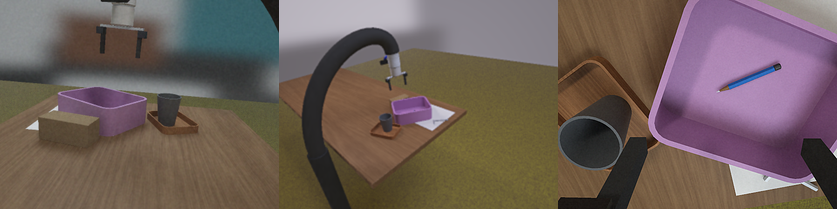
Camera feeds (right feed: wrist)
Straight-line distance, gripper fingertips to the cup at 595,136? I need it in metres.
0.230 metres

